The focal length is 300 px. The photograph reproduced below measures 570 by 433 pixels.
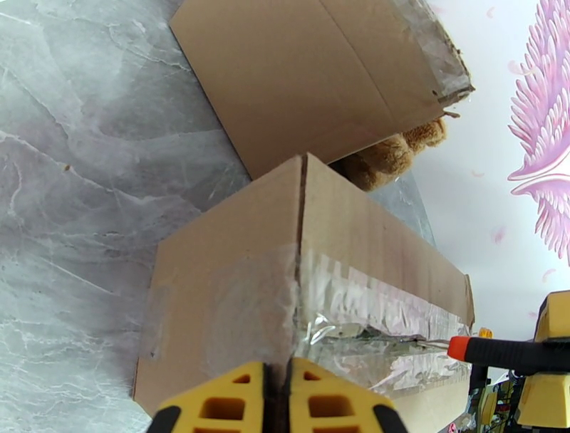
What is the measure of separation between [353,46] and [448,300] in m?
0.19

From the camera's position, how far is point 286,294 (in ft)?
0.30

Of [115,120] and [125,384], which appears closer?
[125,384]

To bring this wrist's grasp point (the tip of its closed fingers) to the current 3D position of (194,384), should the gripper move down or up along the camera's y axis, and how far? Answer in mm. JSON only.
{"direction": "down", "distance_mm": 26}

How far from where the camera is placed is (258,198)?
4.81 inches

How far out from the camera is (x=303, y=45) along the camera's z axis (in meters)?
0.20

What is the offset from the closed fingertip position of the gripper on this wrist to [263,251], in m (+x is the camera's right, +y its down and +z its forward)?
(-0.007, -0.038, 0.017)

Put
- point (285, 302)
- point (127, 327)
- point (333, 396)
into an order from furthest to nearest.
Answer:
point (127, 327), point (285, 302), point (333, 396)

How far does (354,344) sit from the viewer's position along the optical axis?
10.2 cm

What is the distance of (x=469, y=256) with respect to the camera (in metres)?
0.67

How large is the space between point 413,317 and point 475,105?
0.65m

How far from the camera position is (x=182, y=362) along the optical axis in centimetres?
13.3

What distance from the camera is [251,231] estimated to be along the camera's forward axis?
0.387ft

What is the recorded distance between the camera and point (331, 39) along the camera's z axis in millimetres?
185

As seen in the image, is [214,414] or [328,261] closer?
[214,414]

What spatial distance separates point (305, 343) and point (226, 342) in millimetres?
36

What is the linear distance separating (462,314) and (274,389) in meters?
0.19

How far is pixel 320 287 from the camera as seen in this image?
9.7cm

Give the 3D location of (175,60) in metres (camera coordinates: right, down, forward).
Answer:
(-0.109, -0.174, 0.270)

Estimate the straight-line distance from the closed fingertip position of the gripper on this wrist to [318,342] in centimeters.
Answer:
1.4

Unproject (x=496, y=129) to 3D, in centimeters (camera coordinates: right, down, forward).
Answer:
(51.5, -22.1, 53.0)

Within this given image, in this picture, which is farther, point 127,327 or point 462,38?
point 462,38

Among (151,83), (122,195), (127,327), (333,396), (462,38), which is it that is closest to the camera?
(333,396)

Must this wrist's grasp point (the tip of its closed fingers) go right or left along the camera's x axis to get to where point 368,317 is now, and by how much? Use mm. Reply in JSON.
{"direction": "right", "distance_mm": 33}

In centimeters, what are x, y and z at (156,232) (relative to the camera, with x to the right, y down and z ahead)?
(-9.7, 0.7, 22.5)

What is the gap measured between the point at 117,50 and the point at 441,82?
284mm

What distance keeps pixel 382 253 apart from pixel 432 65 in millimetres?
129
